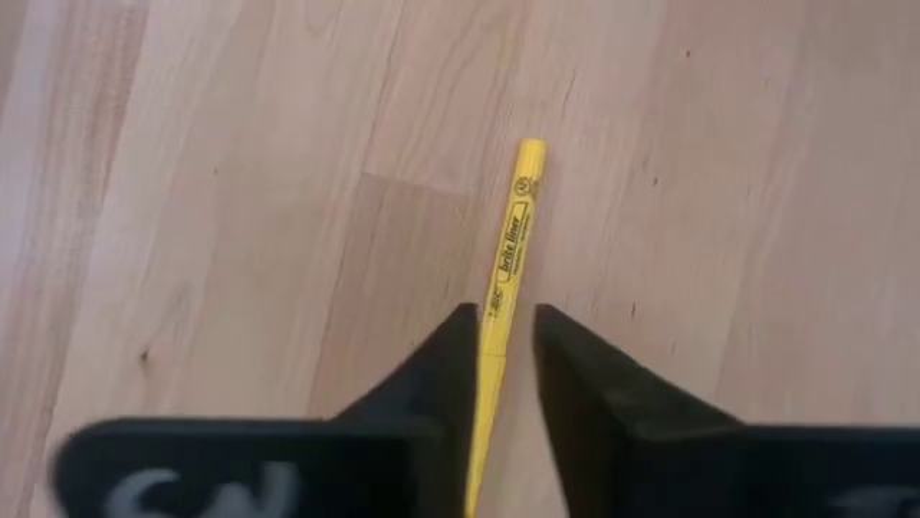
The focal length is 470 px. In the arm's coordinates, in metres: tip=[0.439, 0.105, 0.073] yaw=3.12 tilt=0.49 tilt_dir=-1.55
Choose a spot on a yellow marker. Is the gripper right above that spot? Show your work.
Yellow marker: pixel (528, 170)
Spot straight below the gripper: (494, 335)
Error right in the image ≈ 0.011 m
Error up in the image ≈ 0.053 m
Image right, in the arm's axes = (cos(yaw), sin(yaw)) = (cos(3.12), sin(3.12)) = (-1.000, 0.022)
Image up, in the arm's axes = (-sin(yaw), cos(yaw)) = (-0.022, -1.000)
Move = error right * image right + error up * image up = 0.011 * (-1.000, 0.022) + 0.053 * (-0.022, -1.000) = (-0.012, -0.053) m
Target = tip + move = (0.439, 0.105) + (-0.012, -0.053) = (0.427, 0.052) m
Length of the move = sqrt((-0.012)^2 + (-0.053)^2) = 0.054 m
Lined up (within 0.02 m)? 0.054 >= 0.02, so no
